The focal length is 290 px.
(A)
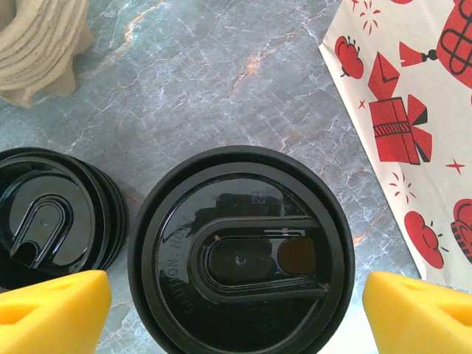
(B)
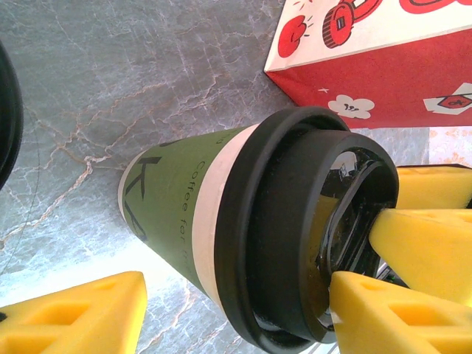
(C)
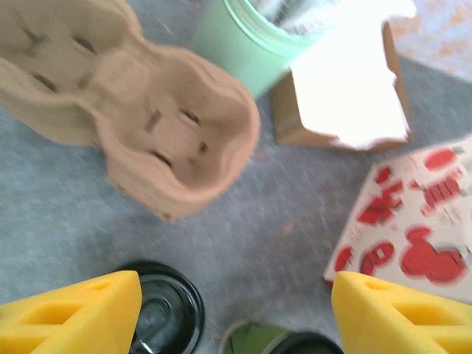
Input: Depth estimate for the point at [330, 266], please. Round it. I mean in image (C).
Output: Roughly 15 in from the viewpoint.
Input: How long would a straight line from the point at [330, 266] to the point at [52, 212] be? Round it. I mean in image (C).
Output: Roughly 13 in.
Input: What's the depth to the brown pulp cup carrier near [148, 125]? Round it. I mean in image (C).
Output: 9 in, roughly.
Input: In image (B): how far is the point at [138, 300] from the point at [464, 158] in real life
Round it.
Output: Estimated: 29 in.
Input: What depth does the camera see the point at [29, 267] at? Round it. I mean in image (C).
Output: 10 in.
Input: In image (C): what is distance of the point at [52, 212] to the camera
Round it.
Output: I'd estimate 11 in.
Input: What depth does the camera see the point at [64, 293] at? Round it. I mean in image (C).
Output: Estimated at 3 in.
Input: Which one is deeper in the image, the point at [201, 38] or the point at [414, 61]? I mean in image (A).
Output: The point at [201, 38], it's more distant.
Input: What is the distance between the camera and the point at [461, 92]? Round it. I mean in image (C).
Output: It's about 25 in away.
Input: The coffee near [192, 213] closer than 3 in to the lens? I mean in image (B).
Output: no
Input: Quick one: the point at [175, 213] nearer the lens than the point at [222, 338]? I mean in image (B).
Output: yes
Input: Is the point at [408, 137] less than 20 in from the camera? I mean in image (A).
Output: yes
